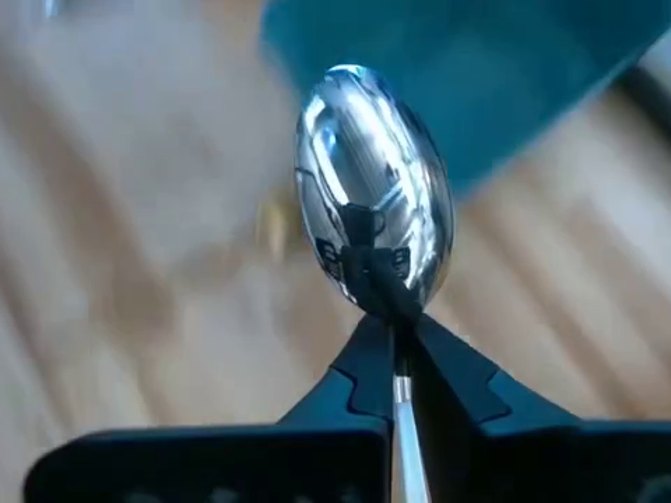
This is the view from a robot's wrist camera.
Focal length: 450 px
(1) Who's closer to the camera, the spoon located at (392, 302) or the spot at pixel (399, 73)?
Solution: The spoon located at (392, 302).
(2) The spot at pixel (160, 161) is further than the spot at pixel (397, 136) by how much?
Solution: 21.2 cm.
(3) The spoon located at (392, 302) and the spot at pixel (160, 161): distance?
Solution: 25.7 cm.
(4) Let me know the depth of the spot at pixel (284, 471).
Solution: 3.5 cm.
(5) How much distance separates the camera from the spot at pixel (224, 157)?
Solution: 30.2 cm.
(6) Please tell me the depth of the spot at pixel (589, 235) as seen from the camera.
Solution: 27.3 cm.
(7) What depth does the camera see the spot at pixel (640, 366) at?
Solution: 25.4 cm.
